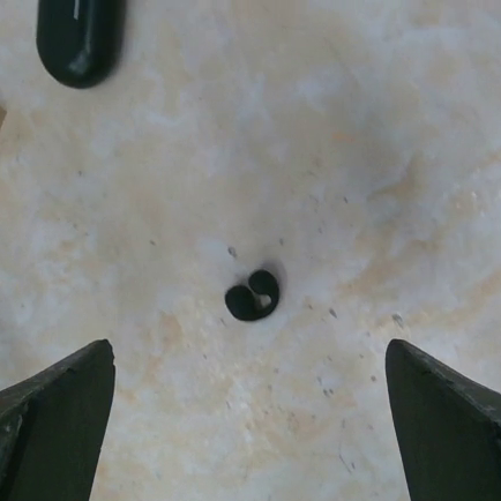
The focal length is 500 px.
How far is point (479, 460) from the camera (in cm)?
8.7
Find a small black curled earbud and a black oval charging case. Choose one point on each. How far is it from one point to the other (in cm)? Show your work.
Small black curled earbud: at (254, 297), depth ≈ 24.3 cm
Black oval charging case: at (81, 23), depth ≈ 21.9 cm
Gap across the image ≈ 14.4 cm
Depth gap = 24.3 - 21.9 = 2.4 cm
Straight-line distance = √(gap across the image² + depth gap²) = √(14.4² + 2.4²) = 14.6 cm
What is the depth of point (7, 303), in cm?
30.1
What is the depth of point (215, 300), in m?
0.255
